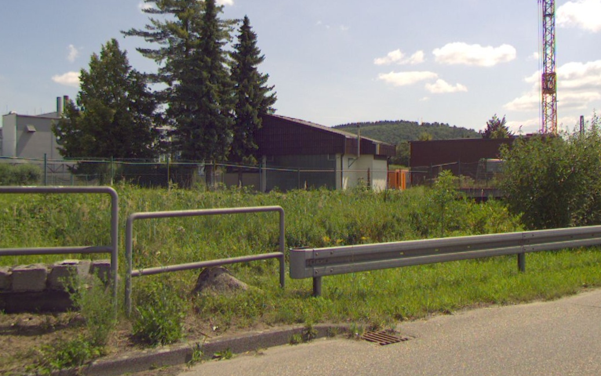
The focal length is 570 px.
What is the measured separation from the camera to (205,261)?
16970mm

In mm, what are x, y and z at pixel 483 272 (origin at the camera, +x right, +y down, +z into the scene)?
(2564, 1132, 8240)

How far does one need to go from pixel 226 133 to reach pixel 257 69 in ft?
20.3

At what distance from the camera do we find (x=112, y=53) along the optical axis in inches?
1791

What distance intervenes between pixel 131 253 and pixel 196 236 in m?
2.47

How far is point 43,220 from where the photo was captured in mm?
17681

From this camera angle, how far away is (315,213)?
22.2 meters

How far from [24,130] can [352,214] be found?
2663 inches

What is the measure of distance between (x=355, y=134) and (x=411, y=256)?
3558cm

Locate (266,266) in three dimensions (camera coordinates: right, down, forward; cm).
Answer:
(-109, 237, 1829)

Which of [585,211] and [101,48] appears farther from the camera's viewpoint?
[101,48]

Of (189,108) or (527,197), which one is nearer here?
(527,197)

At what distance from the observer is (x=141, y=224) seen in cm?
1920

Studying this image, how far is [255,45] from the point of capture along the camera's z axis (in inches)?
1755

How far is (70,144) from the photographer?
4426 centimetres

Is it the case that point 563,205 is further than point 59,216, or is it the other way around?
point 59,216

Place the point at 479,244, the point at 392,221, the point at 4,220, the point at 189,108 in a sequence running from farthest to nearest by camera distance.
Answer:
1. the point at 189,108
2. the point at 392,221
3. the point at 4,220
4. the point at 479,244

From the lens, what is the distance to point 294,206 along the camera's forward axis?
895 inches

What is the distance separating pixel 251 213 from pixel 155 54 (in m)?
33.6

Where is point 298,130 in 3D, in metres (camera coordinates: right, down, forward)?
(-0.22, -4.14, 42.70)

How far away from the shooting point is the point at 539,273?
8433 millimetres

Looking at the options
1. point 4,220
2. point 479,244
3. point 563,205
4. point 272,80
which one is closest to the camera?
point 479,244

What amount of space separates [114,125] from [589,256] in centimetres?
3892
